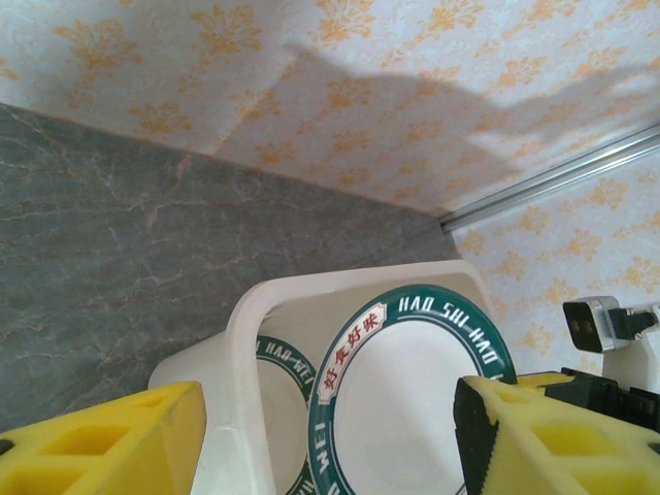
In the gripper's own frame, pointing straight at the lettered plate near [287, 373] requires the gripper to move down.
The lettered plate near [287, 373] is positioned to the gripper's left.
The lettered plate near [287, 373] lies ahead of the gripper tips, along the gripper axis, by 0.250 m.
